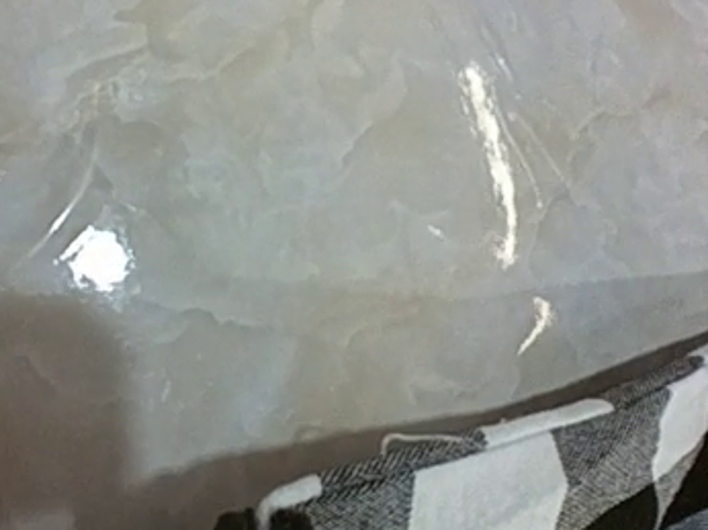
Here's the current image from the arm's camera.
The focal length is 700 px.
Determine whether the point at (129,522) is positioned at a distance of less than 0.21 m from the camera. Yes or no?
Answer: yes
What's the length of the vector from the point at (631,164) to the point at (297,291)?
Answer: 0.12 m
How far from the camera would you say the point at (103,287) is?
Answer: 0.15 m
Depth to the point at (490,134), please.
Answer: 0.19 m
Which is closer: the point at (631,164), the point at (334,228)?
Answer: the point at (334,228)
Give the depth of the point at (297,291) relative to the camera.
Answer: 0.16 m
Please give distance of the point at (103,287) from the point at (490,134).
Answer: 0.11 m
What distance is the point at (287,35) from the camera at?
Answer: 0.17 m
